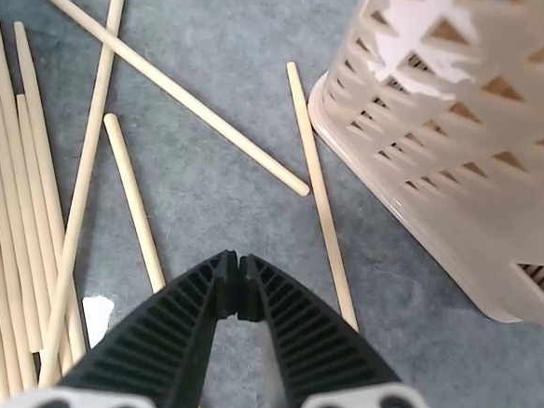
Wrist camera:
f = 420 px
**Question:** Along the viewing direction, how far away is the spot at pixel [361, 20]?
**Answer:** about 11.0 cm

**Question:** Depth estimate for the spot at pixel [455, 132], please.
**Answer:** about 11.0 cm

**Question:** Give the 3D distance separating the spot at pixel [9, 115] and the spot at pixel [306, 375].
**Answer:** about 18.1 cm

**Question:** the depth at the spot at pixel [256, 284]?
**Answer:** about 11.7 cm

